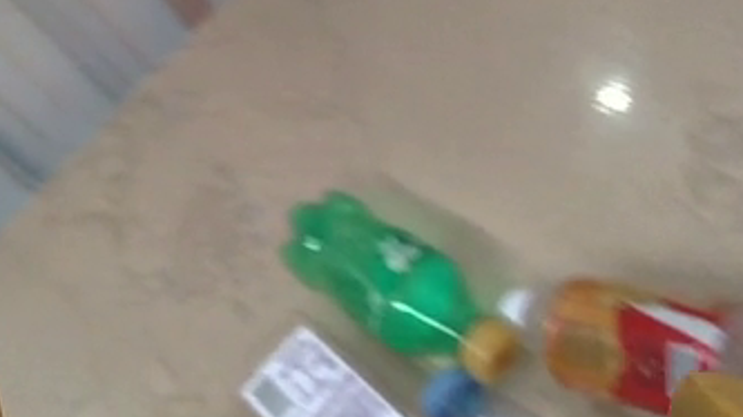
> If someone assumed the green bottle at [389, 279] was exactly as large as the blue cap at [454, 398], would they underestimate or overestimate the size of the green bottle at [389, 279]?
Underestimate
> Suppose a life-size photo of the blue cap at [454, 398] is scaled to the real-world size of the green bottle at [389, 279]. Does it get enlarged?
Yes
